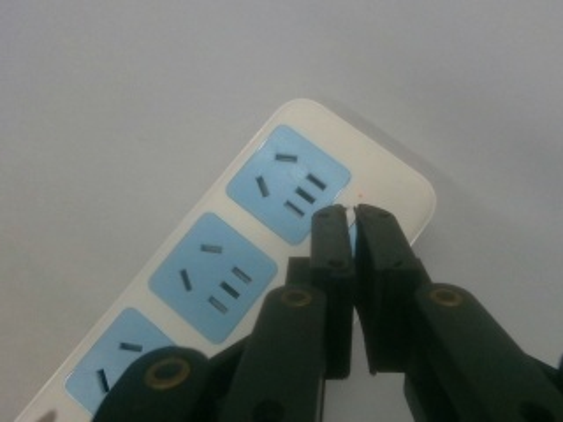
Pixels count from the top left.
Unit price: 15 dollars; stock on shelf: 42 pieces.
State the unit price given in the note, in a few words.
15 dollars
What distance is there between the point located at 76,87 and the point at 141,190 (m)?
0.063
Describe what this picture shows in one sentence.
A dark robot gripper reaches over a white power strip with light blue socket panels lying on a plain pale grey surface.
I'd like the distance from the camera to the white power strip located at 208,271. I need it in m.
0.136
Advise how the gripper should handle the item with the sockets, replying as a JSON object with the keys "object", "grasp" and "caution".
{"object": "white power strip with blue socket panels", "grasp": "close the jaws across the narrow width of the casing", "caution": "keep the metal jaw tips out of the socket slots"}
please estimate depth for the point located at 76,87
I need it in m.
0.190
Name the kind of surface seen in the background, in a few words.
A plain, pale grey surface
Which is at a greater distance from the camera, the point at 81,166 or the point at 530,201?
point at 81,166
